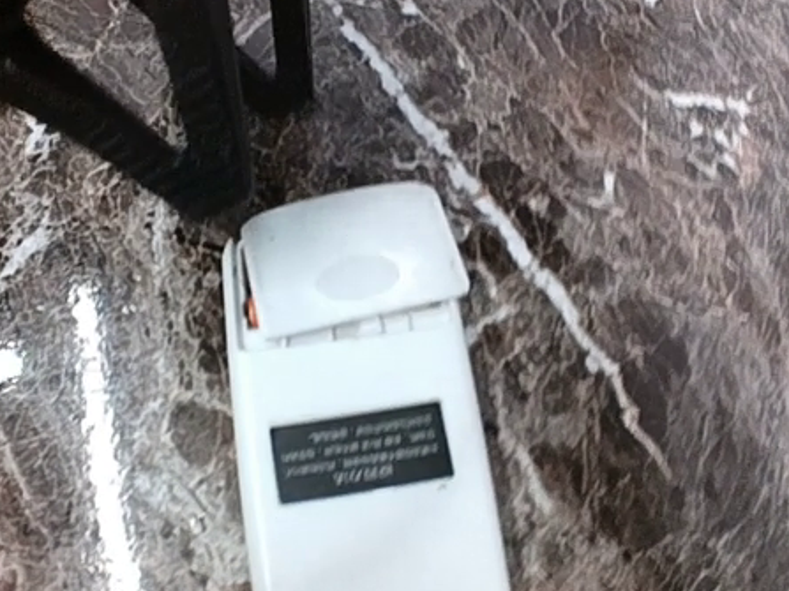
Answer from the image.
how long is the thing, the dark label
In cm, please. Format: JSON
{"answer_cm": 3.6}
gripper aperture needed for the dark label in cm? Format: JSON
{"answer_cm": 1.6}
